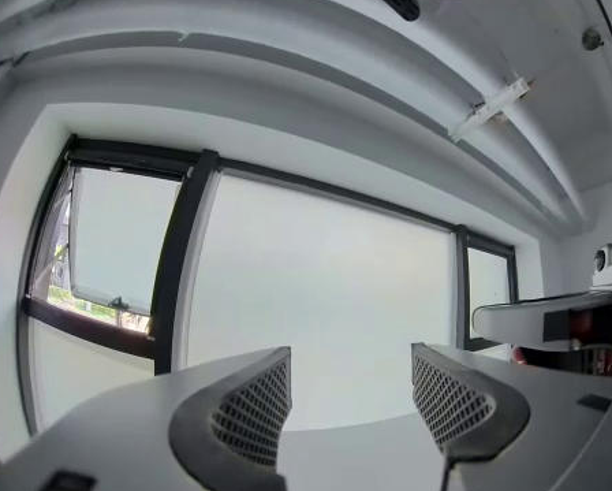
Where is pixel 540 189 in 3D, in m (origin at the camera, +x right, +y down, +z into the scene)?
(1.558, -0.406, 0.819)

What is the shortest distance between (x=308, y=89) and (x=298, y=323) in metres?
1.05

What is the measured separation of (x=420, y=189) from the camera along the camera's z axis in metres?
0.93

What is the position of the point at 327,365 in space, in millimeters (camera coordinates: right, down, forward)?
(84, 591, 927)

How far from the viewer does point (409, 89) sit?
62.3cm

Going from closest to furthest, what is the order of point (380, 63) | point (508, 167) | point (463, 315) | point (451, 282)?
point (380, 63), point (508, 167), point (463, 315), point (451, 282)

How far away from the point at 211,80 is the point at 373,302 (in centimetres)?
130.9

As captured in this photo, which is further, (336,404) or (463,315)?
(463,315)

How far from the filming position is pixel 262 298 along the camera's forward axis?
93.8 centimetres

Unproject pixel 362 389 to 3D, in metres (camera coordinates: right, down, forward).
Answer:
(0.269, 0.768, 0.933)

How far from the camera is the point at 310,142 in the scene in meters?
0.79

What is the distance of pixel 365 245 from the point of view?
43.76 inches

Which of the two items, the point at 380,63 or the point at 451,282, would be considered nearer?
the point at 380,63

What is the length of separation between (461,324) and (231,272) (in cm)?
144.3

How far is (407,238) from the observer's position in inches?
46.85

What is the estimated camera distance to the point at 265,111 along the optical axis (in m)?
0.75

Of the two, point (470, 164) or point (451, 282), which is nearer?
point (470, 164)

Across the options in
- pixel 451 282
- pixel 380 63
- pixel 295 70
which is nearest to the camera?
pixel 380 63

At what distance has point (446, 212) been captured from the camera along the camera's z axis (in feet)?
3.61

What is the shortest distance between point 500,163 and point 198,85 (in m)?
1.54

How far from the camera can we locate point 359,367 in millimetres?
958

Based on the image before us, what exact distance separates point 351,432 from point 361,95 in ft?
4.16

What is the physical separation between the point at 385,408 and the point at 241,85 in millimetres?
1757
